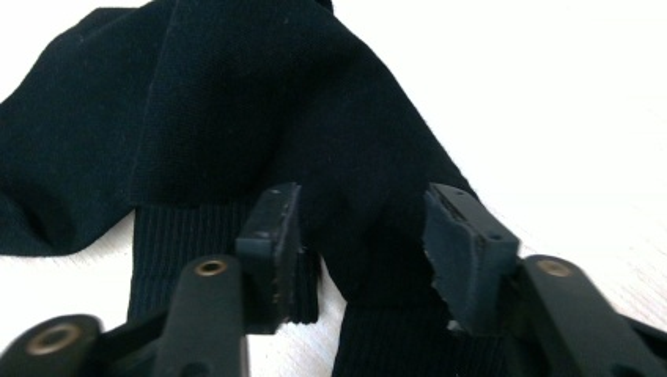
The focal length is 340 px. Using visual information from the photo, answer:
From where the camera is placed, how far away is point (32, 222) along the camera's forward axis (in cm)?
13.4

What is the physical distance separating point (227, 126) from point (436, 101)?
8.4 cm

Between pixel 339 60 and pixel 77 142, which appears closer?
pixel 339 60

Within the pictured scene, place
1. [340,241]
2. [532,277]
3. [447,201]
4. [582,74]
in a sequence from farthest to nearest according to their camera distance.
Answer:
[582,74], [340,241], [447,201], [532,277]

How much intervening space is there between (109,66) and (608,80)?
19.2cm

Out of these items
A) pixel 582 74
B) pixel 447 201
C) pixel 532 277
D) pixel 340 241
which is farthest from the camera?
pixel 582 74

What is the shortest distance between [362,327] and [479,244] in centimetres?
5.2

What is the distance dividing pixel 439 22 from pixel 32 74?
17.5cm

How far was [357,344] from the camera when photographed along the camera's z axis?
0.104m

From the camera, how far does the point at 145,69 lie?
0.406ft

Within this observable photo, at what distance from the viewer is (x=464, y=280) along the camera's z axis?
7.4 cm

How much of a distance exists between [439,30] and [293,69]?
0.242ft

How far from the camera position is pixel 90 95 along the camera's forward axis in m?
0.134

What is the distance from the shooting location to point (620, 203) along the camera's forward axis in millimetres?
126

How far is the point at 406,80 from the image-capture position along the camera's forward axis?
0.139 meters

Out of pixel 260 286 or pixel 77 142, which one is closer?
pixel 260 286

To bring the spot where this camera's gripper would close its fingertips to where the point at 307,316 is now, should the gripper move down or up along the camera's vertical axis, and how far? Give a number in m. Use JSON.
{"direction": "down", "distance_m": 0.038}

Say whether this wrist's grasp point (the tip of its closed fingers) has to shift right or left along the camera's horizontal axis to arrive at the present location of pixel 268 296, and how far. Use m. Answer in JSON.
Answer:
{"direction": "left", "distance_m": 0.022}

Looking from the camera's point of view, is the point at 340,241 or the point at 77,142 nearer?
the point at 340,241

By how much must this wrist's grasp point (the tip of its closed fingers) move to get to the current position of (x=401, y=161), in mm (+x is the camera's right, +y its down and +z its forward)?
(14, -16, 1)

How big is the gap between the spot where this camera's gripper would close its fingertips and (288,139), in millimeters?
34

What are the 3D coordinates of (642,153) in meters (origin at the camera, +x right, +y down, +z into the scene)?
(0.116, -0.013, 0.127)

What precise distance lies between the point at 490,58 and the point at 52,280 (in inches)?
8.05

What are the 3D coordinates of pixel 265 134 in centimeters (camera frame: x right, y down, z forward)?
(-2.2, -1.7, 10.9)

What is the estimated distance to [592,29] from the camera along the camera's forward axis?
13.4cm

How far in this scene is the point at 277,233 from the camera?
0.236 feet

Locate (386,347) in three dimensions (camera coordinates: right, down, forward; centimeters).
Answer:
(1.6, 4.8, 10.1)
